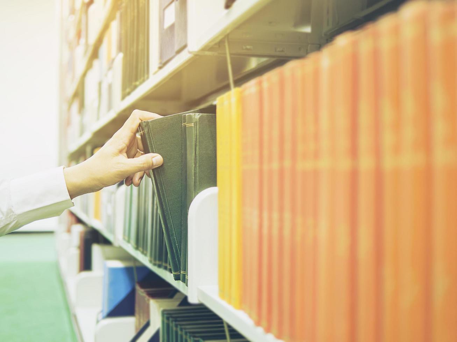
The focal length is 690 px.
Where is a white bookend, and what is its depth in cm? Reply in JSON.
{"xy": [202, 242], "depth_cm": 95.6}
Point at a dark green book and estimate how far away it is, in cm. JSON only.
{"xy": [196, 167], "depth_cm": 100.2}
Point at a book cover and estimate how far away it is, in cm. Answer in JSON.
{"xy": [265, 207], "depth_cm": 79.2}
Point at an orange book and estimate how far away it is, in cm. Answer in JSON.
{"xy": [276, 195], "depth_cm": 76.9}
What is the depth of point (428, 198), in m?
0.603
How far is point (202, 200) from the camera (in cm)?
95.0
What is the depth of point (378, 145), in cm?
63.7
